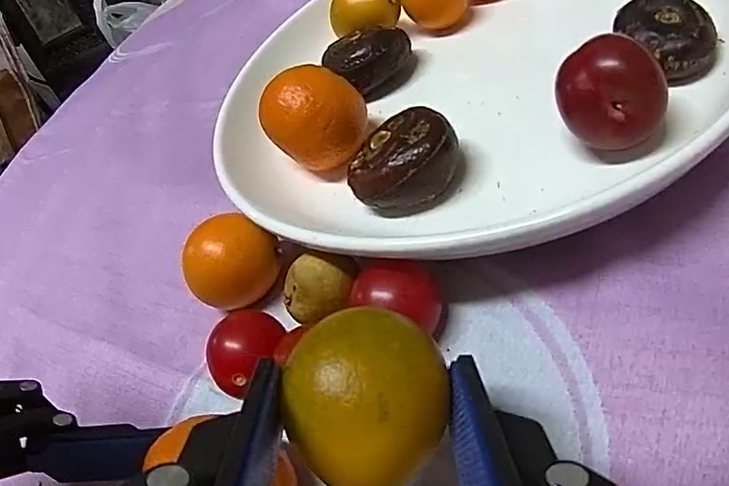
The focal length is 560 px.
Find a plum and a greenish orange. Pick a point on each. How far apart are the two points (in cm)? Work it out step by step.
Plum: at (612, 89), depth ≈ 15.9 cm
Greenish orange: at (366, 400), depth ≈ 10.6 cm
Difference in the image plane ≈ 10.8 cm
Depth difference = 15.9 - 10.6 = 5.3 cm
Straight-line distance = √(difference in the image plane² + depth difference²) = √(10.8² + 5.3²) = 12.0 cm
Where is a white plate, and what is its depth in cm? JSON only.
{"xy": [514, 108], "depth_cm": 22.0}
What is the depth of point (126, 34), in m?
1.19
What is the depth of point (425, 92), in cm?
25.6
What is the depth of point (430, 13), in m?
0.27
